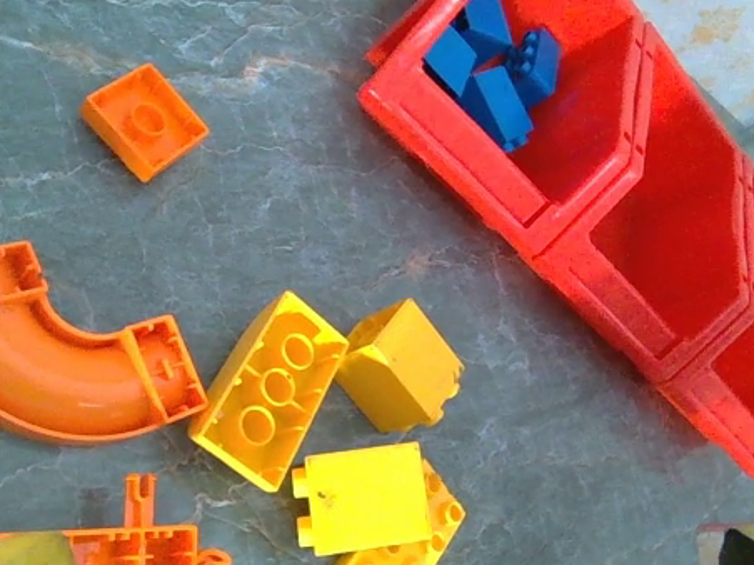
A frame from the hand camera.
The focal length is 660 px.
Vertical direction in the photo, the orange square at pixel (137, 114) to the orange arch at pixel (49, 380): down.
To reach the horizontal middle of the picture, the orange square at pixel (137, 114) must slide right.
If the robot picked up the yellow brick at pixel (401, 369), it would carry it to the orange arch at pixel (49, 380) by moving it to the left in the frame.
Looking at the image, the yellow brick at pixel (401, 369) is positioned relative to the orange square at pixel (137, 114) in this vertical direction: down.
